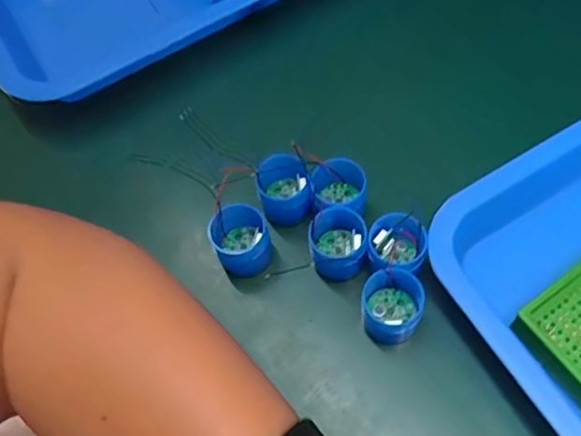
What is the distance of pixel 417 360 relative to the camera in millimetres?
279

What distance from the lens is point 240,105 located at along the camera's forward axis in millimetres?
424

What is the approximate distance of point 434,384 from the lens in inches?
10.68

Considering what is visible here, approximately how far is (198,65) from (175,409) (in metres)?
0.26

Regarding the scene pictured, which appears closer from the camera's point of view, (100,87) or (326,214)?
(326,214)

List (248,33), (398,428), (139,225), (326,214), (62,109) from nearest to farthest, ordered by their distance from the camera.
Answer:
(398,428), (326,214), (62,109), (248,33), (139,225)

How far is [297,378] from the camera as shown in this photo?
28.5 centimetres

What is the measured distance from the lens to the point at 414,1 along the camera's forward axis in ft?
1.46

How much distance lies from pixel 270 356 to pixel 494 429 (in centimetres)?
11.2

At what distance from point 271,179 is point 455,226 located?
104mm

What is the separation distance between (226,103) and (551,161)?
0.749 feet

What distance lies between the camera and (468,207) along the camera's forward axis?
11.35 inches

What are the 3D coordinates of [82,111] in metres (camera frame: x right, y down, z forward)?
(-0.134, -0.069, 0.382)

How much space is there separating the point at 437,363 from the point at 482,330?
2.8 cm

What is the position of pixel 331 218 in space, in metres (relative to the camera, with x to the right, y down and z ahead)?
(0.021, 0.000, 0.297)

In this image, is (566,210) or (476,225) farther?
(566,210)

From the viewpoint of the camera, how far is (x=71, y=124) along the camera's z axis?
0.39 metres

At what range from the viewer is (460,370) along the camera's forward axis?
271mm

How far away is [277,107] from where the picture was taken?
437mm

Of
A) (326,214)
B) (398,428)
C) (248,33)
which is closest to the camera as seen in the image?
(398,428)

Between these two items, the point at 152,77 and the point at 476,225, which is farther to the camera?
the point at 152,77

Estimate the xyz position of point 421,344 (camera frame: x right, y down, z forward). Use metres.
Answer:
(0.065, 0.063, 0.283)

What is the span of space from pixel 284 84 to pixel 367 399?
0.25 metres
